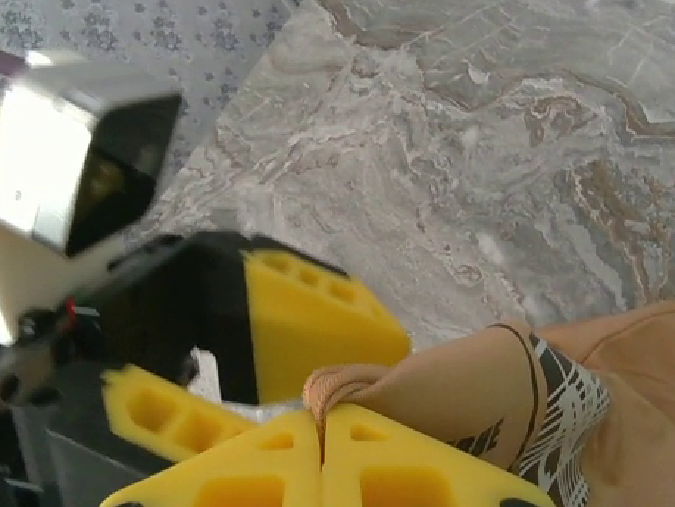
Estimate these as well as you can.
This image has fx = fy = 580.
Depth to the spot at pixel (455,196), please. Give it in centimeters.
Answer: 46.6
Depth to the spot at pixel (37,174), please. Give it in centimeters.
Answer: 13.2
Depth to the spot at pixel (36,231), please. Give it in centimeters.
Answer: 13.8
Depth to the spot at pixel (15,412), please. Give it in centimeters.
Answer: 12.2
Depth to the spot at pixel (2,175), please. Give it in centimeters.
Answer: 13.5
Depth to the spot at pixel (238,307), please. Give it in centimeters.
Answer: 20.0
